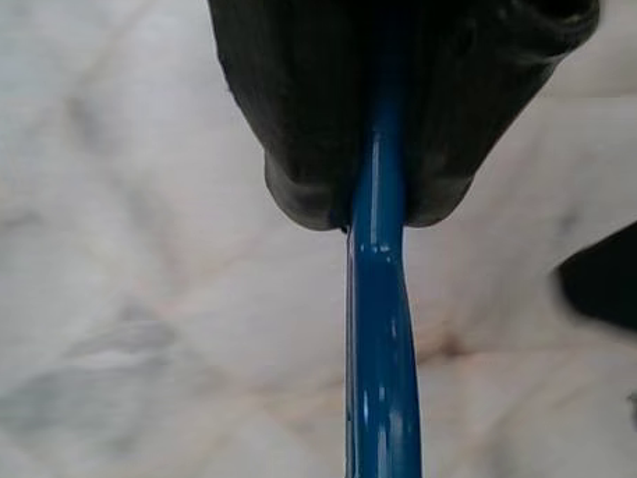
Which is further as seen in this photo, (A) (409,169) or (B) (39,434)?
(B) (39,434)

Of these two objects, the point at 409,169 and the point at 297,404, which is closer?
the point at 409,169

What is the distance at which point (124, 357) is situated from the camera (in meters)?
0.770

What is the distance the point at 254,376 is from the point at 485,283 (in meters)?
0.337

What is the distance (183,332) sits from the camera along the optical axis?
757mm

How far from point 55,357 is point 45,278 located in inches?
4.36

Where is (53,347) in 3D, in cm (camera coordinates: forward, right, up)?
(78.3, -36.5, -15.1)

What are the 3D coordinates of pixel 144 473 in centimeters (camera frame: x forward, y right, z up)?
(78.4, -24.5, -33.0)

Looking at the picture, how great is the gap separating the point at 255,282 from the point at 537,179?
0.402 m

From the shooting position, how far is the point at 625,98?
745 millimetres

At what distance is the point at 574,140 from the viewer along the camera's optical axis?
2.436 feet

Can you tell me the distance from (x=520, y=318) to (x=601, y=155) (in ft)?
0.824

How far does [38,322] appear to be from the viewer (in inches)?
30.93

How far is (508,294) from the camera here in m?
0.734

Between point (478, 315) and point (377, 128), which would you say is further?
point (478, 315)

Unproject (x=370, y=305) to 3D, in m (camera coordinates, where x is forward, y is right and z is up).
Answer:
(0.072, 0.007, -0.009)

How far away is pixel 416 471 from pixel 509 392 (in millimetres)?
738

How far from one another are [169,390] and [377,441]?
755 mm

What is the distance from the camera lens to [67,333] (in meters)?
0.780

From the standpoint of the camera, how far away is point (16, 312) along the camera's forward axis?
0.789 m

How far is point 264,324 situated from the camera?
74.6 centimetres
